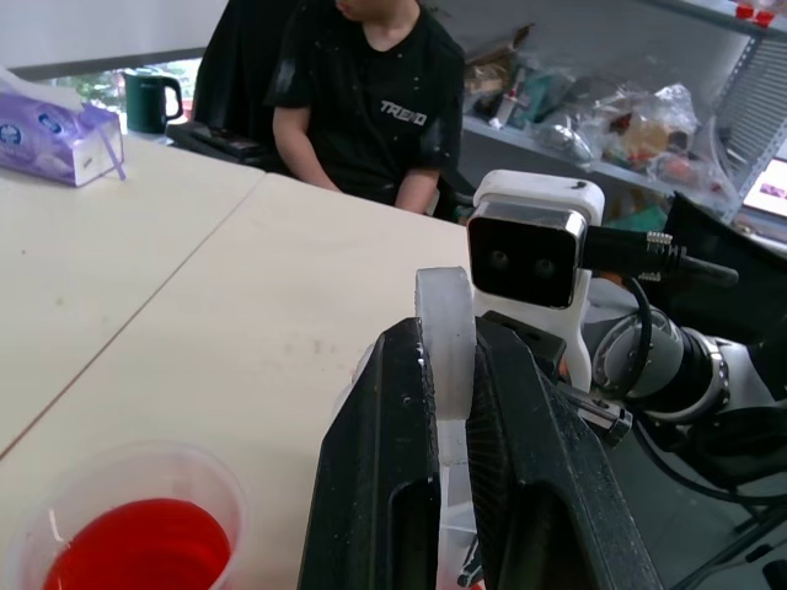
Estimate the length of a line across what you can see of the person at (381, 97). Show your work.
True size ≈ 41.0 cm
Opposite edges: (275, 69), (461, 119)
Apparent size = sqrt((461 - 275)^2 + (119 - 69)^2) = 193 px
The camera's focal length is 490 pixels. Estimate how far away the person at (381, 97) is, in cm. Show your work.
Distance = focal length * true size / apparent size = 490 * 41.0 / 193 = 104.1 cm
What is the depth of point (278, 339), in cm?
39.5
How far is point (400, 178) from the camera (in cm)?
108.6
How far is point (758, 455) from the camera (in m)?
0.308
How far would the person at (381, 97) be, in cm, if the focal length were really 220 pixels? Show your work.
Distance = focal length * true size / apparent size = 220 * 41.0 / 193 = 46.7 cm
